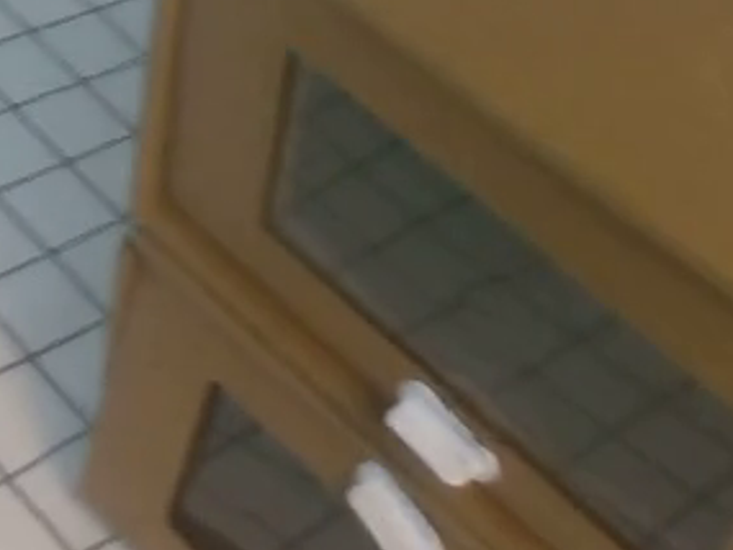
Using depth, how far is the spot at <711, 361> from the spot at <554, 255>?
Roughly 2.0 inches.
How much distance separates the camera from the spot at <554, 255>?
About 15.5 inches.
The spot at <711, 361> is how far from the camera?
It's roughly 14.5 inches from the lens.
Estimate depth: the spot at <284, 404>.
About 20.2 inches.
What distance is the spot at <695, 278> from the camera at?
Estimated at 14.1 inches.
does the spot at <335, 373> sit further than 10 inches away from the lens
(yes/no)
yes
